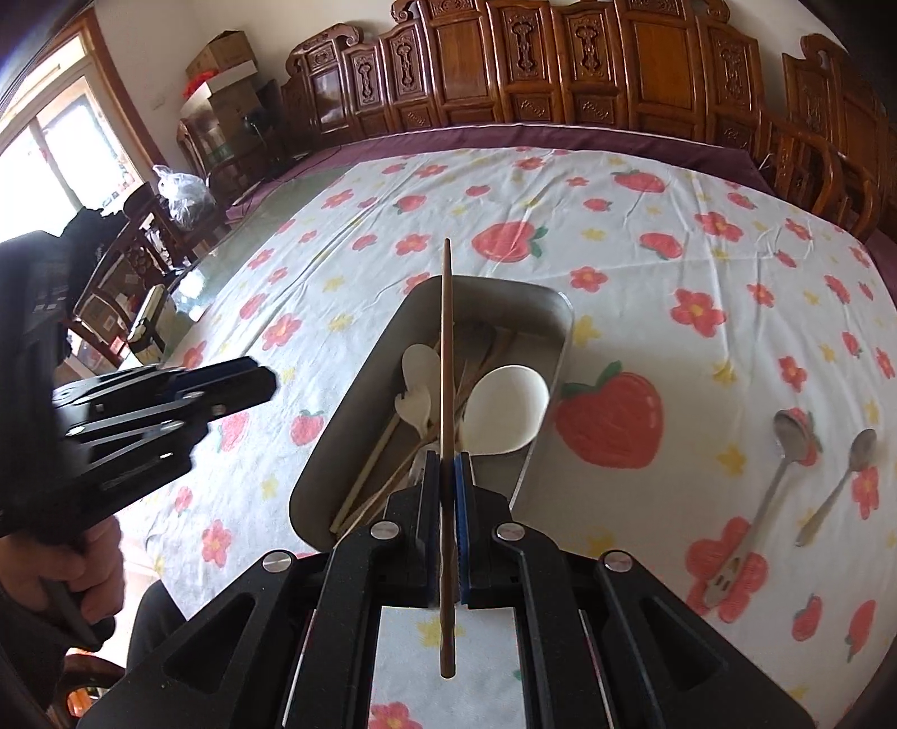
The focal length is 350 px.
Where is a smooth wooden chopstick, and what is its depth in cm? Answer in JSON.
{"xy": [447, 403], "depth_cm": 14.2}
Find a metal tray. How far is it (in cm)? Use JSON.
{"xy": [537, 312], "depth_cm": 24.3}
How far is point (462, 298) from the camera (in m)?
0.266
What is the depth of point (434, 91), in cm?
98.4
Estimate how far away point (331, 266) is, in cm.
41.5
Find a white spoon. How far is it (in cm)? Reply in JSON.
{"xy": [509, 403], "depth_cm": 21.7}
